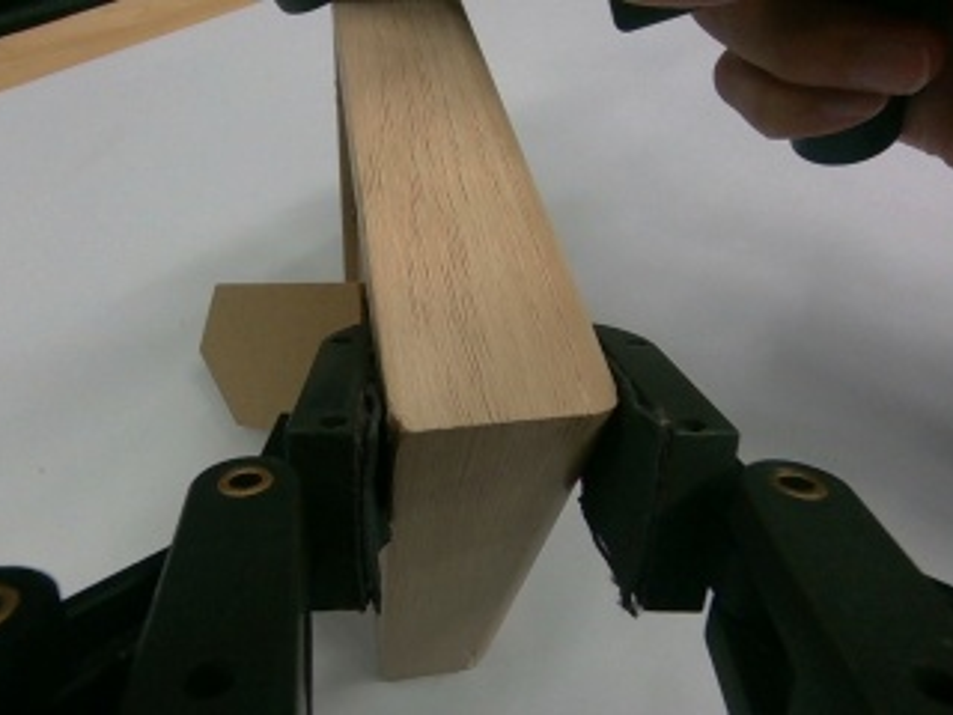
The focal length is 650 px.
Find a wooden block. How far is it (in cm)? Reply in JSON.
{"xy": [498, 391], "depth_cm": 6.8}
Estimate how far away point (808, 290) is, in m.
0.263
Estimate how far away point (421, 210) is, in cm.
8.4
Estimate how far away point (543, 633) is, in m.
0.172
